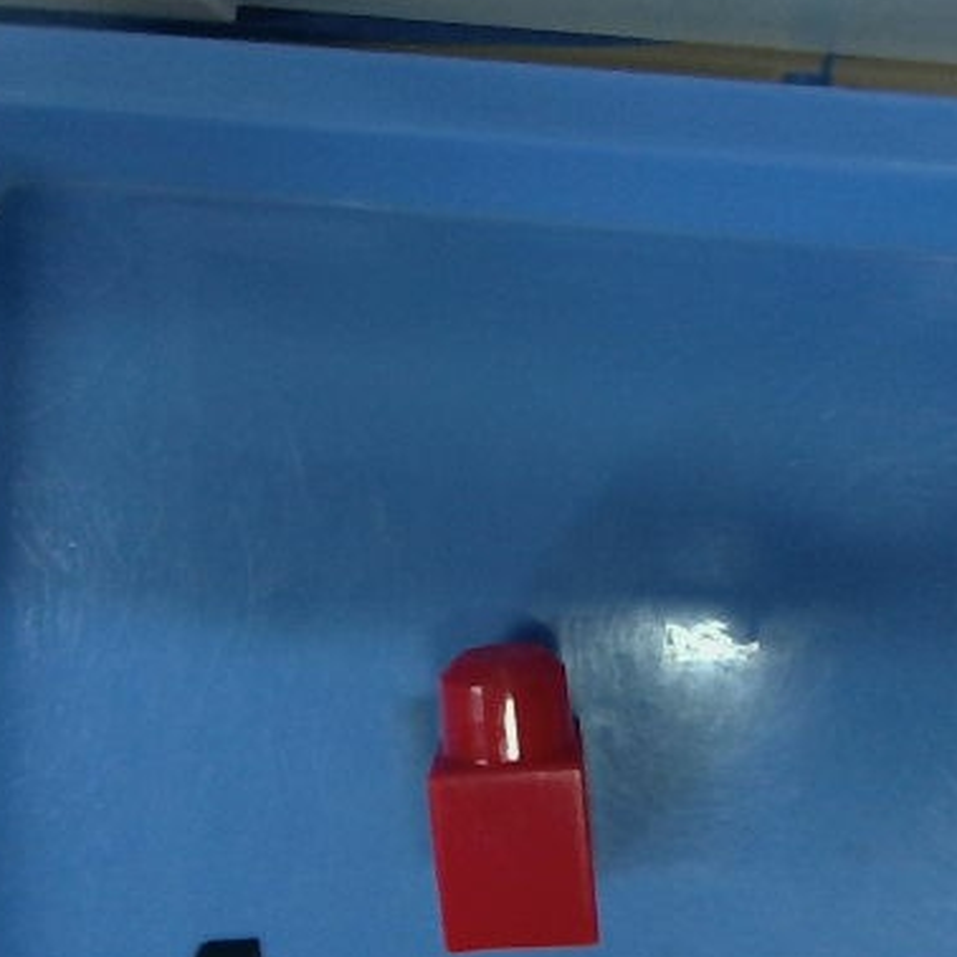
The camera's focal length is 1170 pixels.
How much does the red block @ (507, 778) measure along its longest side? Answer in a sentence.
=> My estimate is 2.3 inches.
Determine the physical width of the red block @ (507, 778). Tell me briefly.
=> 1.2 inches
